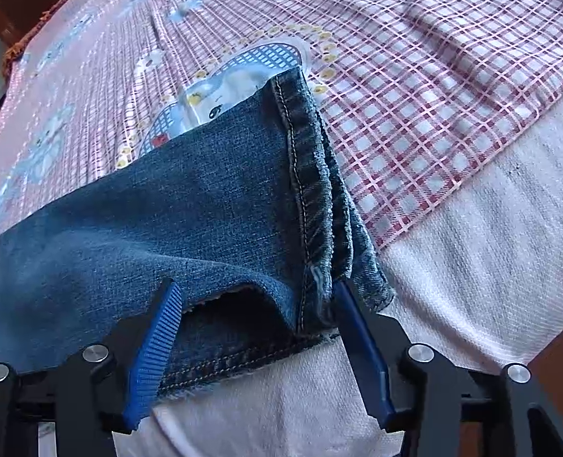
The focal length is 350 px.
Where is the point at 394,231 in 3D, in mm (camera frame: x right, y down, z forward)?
(52, 2, 154)

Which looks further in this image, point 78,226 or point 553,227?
point 78,226

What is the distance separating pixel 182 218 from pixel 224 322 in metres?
0.066

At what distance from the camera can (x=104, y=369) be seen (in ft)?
0.227

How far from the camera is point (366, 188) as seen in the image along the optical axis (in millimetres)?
168

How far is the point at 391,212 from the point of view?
0.158 metres

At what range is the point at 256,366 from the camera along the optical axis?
153mm

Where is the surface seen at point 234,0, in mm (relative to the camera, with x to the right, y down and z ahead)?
(-49, -253, 328)

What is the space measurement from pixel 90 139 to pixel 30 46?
119.5cm

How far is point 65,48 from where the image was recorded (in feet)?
2.243

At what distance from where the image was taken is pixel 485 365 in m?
0.122

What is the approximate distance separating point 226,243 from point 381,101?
116 millimetres

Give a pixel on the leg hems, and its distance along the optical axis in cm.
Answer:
(304,185), 16.5 cm

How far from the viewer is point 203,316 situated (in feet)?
0.562

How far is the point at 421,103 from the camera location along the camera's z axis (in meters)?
0.169

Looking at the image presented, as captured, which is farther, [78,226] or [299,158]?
[78,226]

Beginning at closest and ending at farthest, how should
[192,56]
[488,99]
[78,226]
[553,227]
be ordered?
[553,227] → [488,99] → [78,226] → [192,56]

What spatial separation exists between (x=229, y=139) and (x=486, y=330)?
0.169 meters
